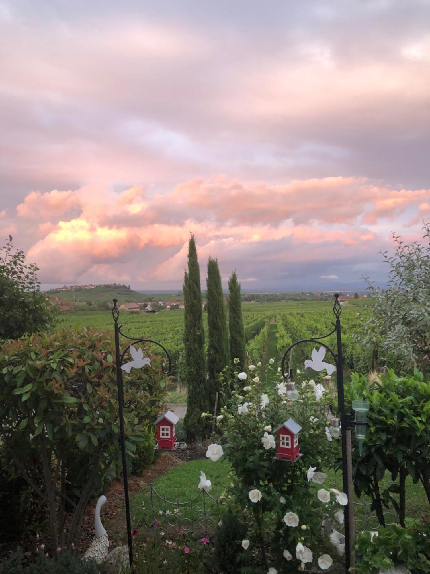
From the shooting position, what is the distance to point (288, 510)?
312 centimetres

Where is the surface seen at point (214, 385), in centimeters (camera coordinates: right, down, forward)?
(-2, 238, 961)

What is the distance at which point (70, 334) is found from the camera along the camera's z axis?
13.2 feet

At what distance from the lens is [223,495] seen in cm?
367

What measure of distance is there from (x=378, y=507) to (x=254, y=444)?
1.51 m

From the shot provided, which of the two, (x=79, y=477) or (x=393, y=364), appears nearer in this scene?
(x=79, y=477)

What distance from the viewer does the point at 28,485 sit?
451 centimetres

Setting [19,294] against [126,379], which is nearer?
[126,379]

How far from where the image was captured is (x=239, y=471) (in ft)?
10.8

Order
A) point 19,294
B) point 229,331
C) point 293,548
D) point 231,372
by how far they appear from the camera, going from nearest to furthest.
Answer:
point 293,548
point 19,294
point 231,372
point 229,331

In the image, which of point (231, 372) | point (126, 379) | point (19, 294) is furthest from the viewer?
point (231, 372)

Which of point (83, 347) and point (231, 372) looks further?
point (231, 372)

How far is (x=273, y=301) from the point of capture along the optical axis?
79875 mm

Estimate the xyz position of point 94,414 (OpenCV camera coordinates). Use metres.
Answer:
(-1.04, 1.10, 3.43)

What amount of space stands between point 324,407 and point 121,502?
3566 millimetres

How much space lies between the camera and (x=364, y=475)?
3.62 metres

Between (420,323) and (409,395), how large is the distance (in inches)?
181

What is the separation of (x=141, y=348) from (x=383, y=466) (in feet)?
8.46

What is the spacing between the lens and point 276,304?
7200cm

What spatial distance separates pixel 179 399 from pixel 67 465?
903cm

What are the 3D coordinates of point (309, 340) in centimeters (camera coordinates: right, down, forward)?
(80, 45, 336)

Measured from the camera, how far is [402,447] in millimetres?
3387

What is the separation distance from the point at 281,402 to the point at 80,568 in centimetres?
208
